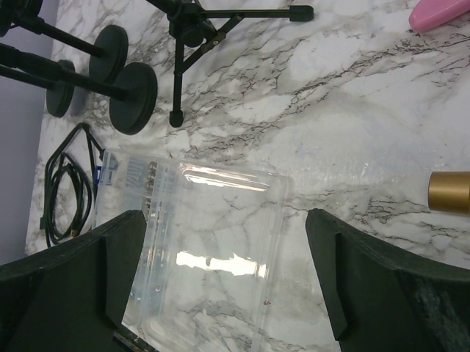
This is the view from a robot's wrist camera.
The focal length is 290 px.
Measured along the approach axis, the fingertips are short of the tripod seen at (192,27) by 21.3 cm.
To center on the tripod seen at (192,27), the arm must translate left.
